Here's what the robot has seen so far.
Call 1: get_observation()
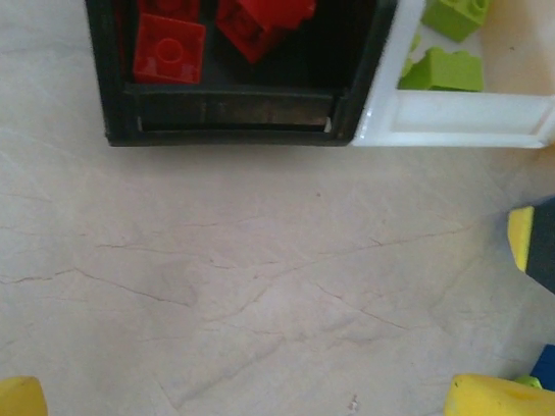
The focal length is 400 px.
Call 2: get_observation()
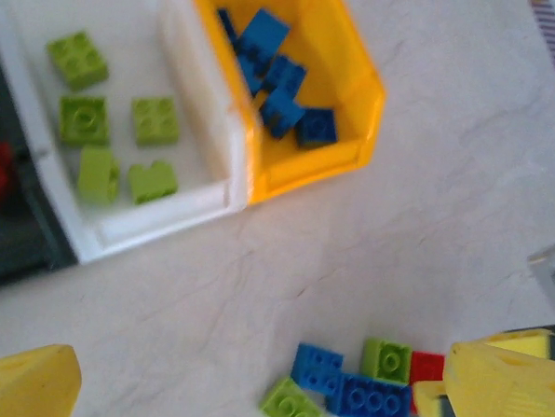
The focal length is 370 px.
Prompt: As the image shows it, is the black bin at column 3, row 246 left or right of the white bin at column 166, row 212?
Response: Left.

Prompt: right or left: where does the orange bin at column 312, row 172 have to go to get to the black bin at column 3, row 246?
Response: Left.

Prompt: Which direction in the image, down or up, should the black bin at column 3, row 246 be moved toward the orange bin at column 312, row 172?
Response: Up.

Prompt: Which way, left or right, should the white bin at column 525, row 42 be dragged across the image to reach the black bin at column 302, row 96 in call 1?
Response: Left.

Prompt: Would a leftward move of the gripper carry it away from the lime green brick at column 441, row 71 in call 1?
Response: Yes.

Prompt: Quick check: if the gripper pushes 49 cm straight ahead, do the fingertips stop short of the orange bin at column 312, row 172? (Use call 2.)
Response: No.

